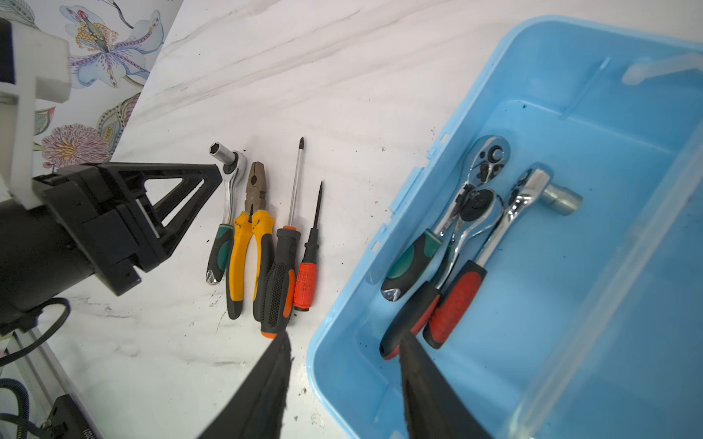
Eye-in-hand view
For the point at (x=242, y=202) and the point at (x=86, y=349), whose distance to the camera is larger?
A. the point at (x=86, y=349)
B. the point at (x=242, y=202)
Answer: A
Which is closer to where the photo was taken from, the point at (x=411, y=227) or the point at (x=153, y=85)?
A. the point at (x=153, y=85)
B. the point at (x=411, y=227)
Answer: B
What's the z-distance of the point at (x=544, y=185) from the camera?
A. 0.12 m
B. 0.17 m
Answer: B
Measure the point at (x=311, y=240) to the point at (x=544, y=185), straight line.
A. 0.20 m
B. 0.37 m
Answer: A
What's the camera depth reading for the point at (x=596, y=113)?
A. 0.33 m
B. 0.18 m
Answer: B
